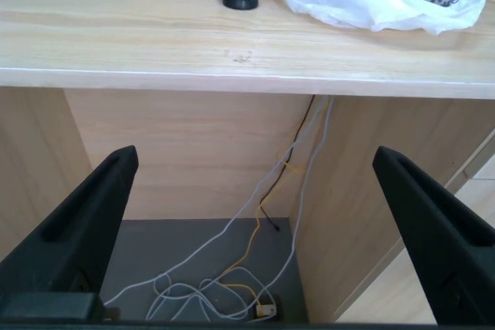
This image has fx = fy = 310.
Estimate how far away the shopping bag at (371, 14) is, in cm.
37.7
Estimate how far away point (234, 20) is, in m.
0.374
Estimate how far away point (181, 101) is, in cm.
84.1
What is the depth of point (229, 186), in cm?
110.9
